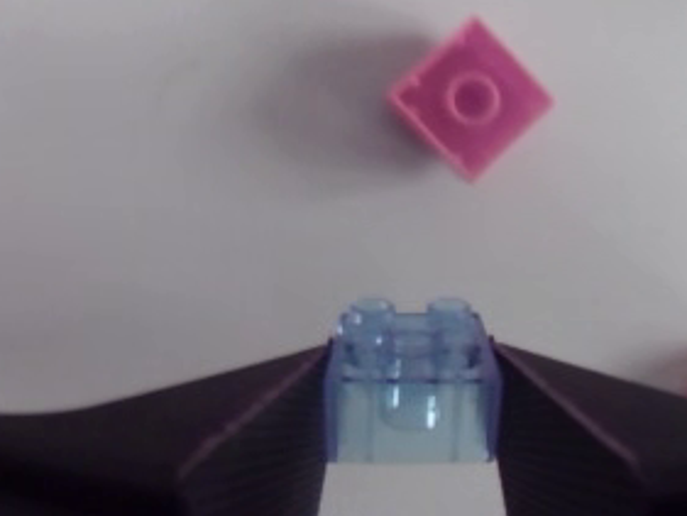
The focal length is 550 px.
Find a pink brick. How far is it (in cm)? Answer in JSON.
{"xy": [470, 101], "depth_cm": 14.2}
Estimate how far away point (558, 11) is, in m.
0.161
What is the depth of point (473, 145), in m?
0.142
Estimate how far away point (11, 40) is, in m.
0.143
